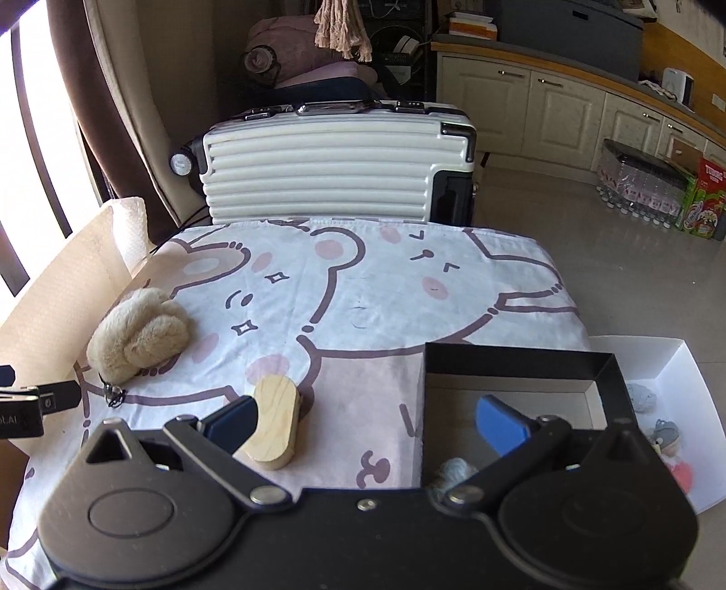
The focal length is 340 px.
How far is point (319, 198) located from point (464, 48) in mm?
957

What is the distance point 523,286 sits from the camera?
1.476 feet

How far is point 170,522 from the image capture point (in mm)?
42

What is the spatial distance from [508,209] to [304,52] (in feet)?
2.545

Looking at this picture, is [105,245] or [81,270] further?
[105,245]

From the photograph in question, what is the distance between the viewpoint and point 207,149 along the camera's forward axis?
1.622ft

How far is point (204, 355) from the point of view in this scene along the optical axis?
0.375 m

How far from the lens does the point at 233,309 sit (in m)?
0.432

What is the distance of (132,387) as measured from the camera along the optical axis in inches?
13.37

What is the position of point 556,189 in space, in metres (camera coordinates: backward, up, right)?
(-1.144, 0.500, 0.747)

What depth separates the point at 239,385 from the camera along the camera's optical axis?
0.344 meters

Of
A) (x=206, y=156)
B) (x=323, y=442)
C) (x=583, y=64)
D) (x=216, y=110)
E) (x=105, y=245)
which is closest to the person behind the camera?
(x=323, y=442)

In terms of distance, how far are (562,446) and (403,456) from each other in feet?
0.769

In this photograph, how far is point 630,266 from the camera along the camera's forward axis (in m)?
0.799

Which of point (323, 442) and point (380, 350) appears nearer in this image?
point (323, 442)

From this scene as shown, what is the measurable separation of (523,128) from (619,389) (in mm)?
1262

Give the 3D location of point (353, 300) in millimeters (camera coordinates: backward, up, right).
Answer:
(-435, 18, -21)

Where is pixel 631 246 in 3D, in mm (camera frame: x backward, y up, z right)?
(-878, 231, 888)

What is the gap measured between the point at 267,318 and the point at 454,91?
3.849 ft

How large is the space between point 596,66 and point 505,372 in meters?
1.594

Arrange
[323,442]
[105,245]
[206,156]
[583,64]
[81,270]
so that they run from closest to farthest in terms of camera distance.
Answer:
[323,442], [81,270], [105,245], [206,156], [583,64]

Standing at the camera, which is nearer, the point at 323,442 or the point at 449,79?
the point at 323,442

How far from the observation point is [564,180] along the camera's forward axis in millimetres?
1216
